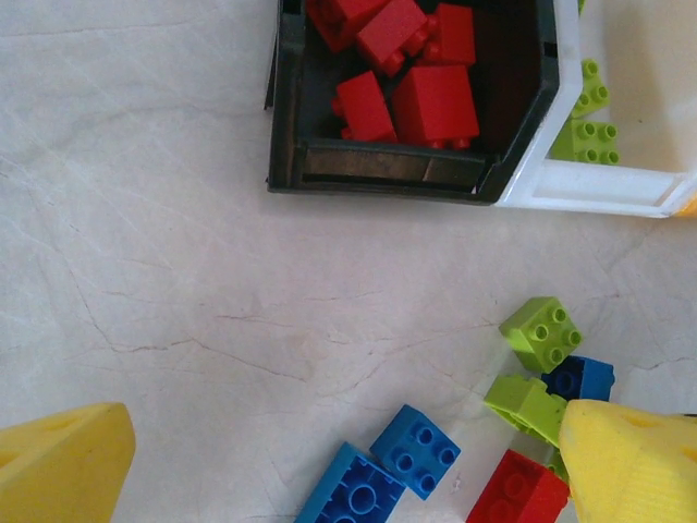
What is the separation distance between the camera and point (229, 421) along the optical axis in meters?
0.21

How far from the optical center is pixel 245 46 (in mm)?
230

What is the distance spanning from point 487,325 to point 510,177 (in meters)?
0.09

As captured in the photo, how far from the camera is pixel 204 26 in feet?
0.74

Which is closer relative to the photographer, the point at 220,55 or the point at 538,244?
the point at 220,55

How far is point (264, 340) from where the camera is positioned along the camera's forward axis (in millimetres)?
218

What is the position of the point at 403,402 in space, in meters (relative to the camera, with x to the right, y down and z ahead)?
(0.033, 0.076, 0.233)

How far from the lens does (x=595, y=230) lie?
0.28 metres

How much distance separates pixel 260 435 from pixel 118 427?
0.14 meters

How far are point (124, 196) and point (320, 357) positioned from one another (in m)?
0.13

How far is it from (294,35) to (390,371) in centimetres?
16.8

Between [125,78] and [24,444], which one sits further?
[125,78]

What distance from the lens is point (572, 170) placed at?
0.22 meters

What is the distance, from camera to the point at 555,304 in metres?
0.24

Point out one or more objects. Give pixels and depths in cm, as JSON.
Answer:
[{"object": "white bin", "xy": [599, 185], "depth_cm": 23.2}, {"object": "black bin", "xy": [381, 168], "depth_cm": 20.1}]

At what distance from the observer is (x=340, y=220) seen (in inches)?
9.22

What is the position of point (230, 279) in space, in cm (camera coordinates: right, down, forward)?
(-5.7, 0.8, 21.6)

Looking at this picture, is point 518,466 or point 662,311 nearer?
point 518,466
